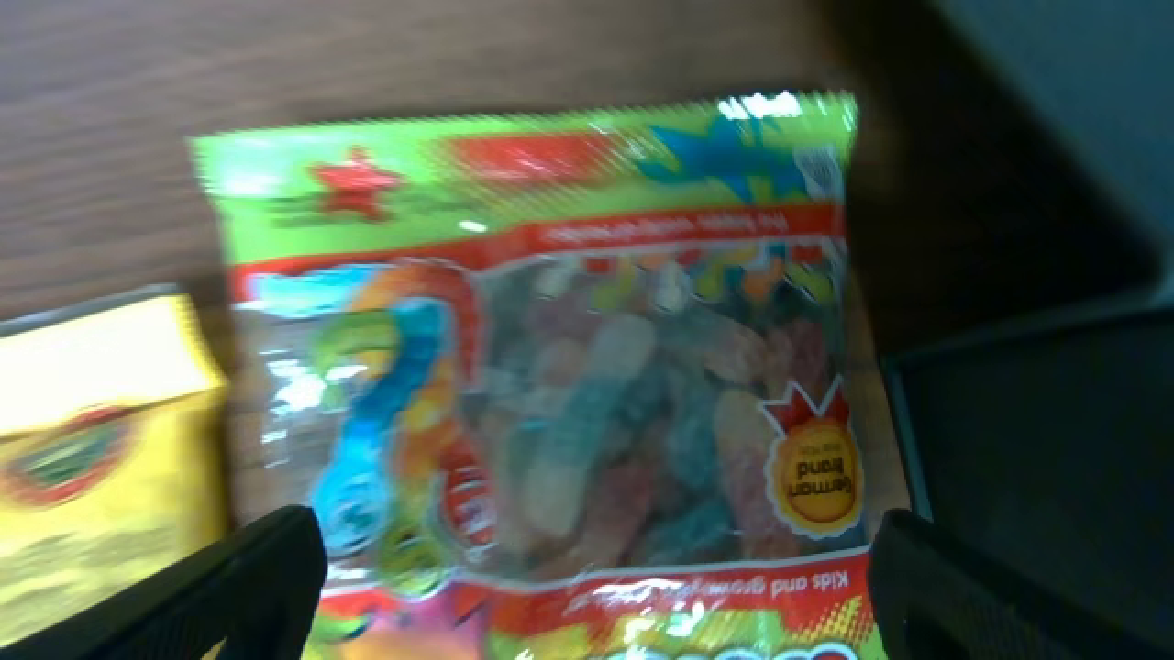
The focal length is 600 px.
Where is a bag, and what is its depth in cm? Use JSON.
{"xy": [536, 286], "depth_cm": 15.0}
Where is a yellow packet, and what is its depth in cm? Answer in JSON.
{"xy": [112, 488], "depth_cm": 13.0}
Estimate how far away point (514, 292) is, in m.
0.150
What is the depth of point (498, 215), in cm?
15.2
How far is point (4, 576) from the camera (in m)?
0.122
